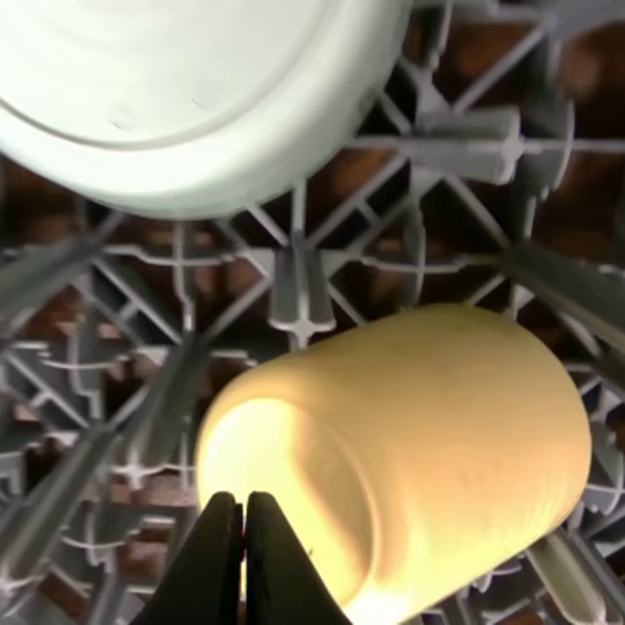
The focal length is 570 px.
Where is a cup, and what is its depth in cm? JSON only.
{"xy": [421, 453], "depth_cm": 11.5}
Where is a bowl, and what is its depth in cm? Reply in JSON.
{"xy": [153, 87], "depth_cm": 10.8}
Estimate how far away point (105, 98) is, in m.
0.109
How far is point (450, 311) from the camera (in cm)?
16.3
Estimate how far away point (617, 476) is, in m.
0.191
